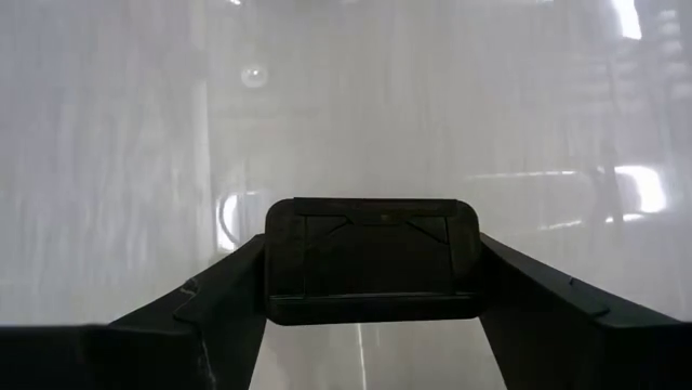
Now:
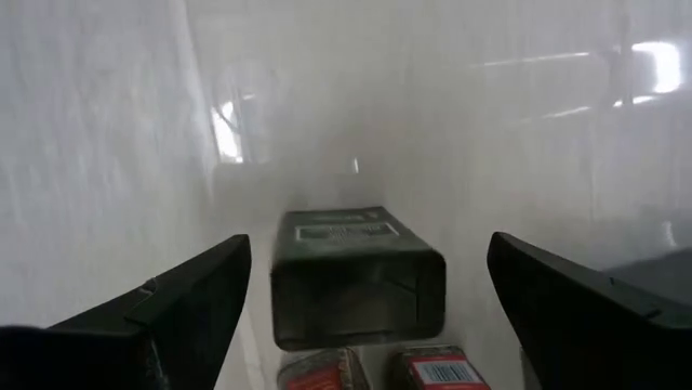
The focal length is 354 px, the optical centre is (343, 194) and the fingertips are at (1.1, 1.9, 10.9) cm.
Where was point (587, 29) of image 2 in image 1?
[574, 150]
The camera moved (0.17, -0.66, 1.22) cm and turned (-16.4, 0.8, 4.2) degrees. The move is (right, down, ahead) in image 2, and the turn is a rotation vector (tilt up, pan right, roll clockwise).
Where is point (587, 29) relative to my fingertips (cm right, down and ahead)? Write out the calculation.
Match in image 1: (574, 150)
Lens distortion: small, but the parallax is too slight for a reliable depth
Estimated depth ~ 20.0 cm
Right of the camera ~ 14.1 cm
Down from the camera ~ -9.4 cm
Offset = (right, down, depth) - fingertips = (14.1, -9.4, 20.0) - (1.1, 1.9, 10.9) = (13.0, -11.3, 9.1) cm
Would closing now pinch that exact spot? no
